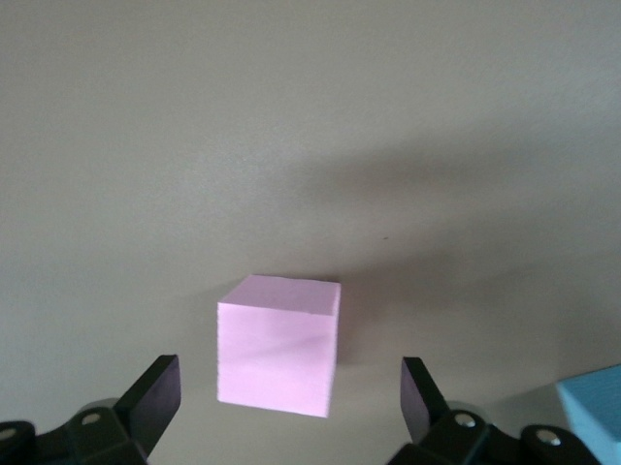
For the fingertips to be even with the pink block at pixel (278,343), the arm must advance 4 cm.
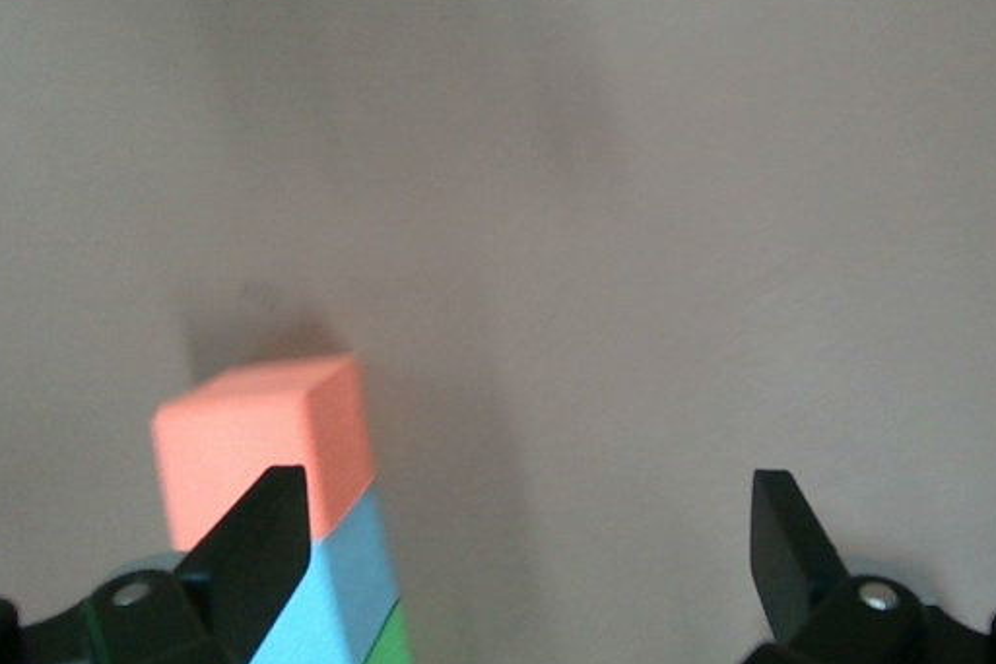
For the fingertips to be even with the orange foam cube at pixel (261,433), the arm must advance 12 cm.
